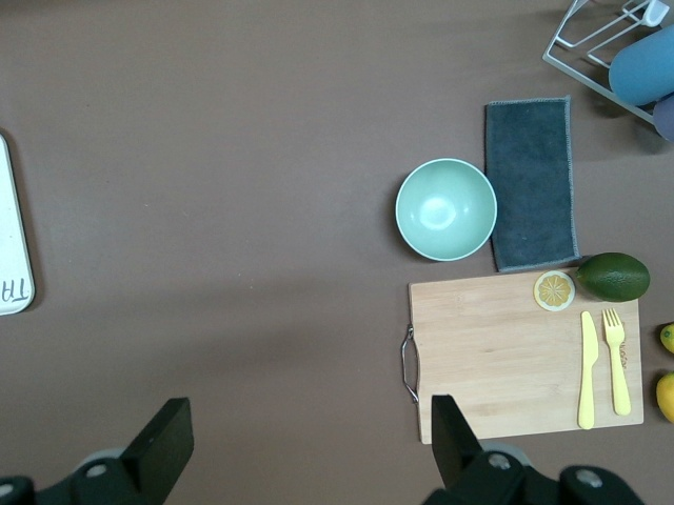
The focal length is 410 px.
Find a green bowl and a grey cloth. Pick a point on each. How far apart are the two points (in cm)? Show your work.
Green bowl: at (445, 204), depth ≈ 57.1 cm
Grey cloth: at (528, 139), depth ≈ 57.5 cm
Gap across the image ≈ 15.1 cm
Depth gap = 57.5 - 57.1 = 0.4 cm
Straight-line distance = √(gap across the image² + depth gap²) = √(15.1² + 0.4²) = 15.1 cm
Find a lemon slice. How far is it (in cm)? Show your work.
Pixel: (553, 288)
Opposite edges: (534, 290), (574, 290)
Span in the image = 574 - 534 = 40 px
Physical span ≈ 5.8 cm
Depth = focal length × physical span / span in the image = 410 × 5.8 / 40 = 59.5 cm
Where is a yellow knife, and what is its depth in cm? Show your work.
Pixel: (591, 346)
Opposite edges: (586, 428), (590, 315)
Span in the image = √((590 - 586)² + (428 - 315)²) = 113 px
Physical span ≈ 16.6 cm
Depth = focal length × physical span / span in the image = 410 × 16.6 / 113 = 60.2 cm
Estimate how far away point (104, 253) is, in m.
0.574
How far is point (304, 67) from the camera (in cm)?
56.7
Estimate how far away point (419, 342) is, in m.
0.578
